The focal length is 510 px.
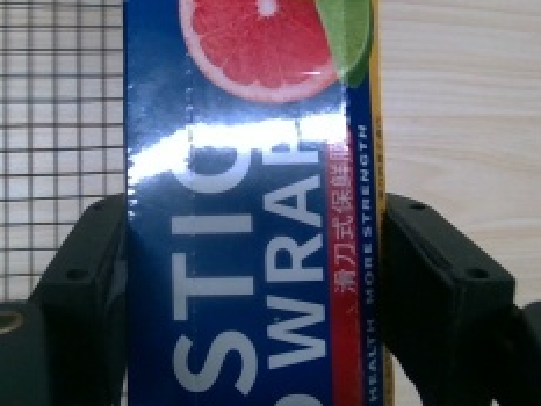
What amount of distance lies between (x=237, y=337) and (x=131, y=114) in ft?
0.142

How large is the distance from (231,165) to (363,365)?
4.0 cm

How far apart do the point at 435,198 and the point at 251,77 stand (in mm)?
228

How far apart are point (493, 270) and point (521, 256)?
256 millimetres

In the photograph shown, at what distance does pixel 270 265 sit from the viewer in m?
0.087

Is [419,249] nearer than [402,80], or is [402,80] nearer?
[419,249]

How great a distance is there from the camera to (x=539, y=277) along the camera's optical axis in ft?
1.010

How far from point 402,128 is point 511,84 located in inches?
2.85

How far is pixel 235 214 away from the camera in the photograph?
0.287ft

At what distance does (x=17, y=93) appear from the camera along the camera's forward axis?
0.810ft

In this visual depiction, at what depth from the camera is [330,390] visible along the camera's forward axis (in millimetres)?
86

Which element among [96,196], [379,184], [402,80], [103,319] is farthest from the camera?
[402,80]

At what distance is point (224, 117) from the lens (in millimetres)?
89

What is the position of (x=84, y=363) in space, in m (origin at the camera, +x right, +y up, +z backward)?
(-0.027, -0.024, -0.071)

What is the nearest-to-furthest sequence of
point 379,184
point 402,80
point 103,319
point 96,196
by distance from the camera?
point 103,319
point 379,184
point 96,196
point 402,80

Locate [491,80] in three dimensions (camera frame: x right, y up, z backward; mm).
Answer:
(126, 71, -307)

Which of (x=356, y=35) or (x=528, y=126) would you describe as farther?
(x=528, y=126)

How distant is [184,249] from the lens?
86mm

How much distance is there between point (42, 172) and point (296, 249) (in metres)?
0.203

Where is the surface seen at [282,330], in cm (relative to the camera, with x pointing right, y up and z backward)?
(0.2, -2.2, -8.6)

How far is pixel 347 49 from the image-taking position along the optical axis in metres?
0.092

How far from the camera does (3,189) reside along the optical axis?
0.244 meters

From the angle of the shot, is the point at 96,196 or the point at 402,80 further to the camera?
the point at 402,80
